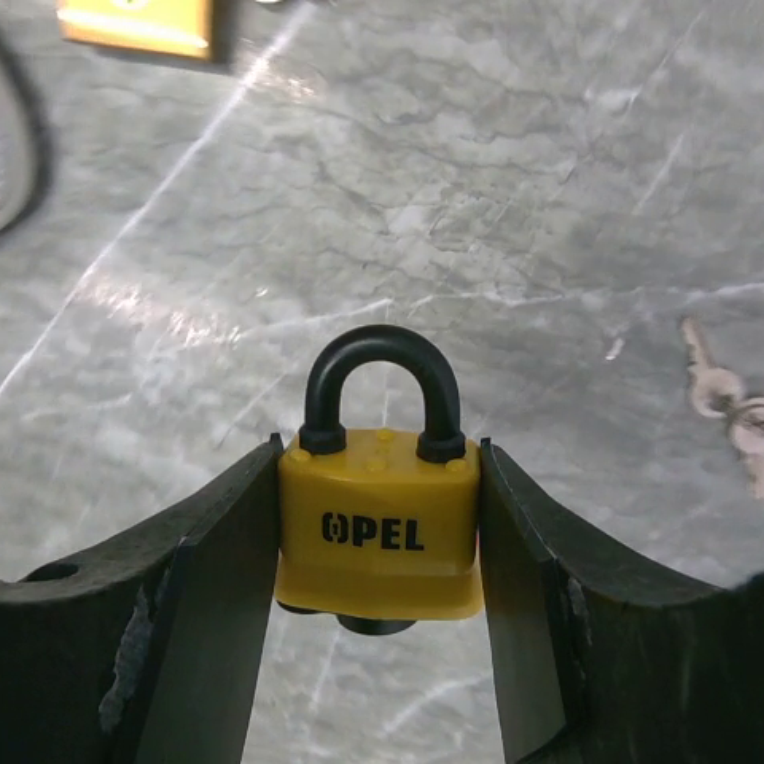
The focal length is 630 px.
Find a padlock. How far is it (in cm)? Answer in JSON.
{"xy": [378, 502], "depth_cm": 12.5}
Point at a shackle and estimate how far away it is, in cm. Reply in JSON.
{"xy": [387, 343], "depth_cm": 12.9}
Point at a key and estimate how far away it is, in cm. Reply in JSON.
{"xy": [717, 389], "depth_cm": 22.9}
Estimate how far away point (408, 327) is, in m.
0.227
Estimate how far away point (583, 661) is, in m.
0.055
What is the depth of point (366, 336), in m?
0.129
